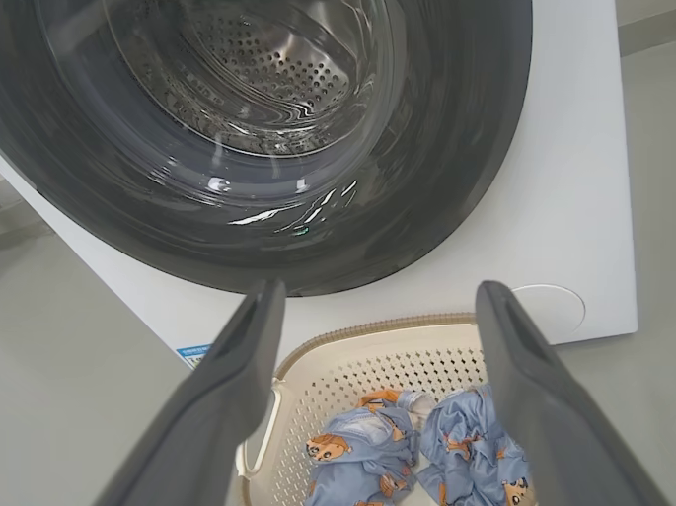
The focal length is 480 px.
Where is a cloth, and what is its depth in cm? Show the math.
Position in the image: (363, 451)
Opposite edges: (306, 447), (412, 475)
Span in pixels = √((412 - 306)² + (475 - 447)²) = 110 px
Physical span ≈ 11.9 cm
Depth = focal length × physical span / span in pixels = 480 × 11.9 / 110 = 51.9 cm
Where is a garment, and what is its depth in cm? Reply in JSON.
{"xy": [473, 478], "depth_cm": 46.2}
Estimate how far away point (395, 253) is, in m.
0.45
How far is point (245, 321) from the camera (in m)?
0.09
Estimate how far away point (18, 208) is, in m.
1.73
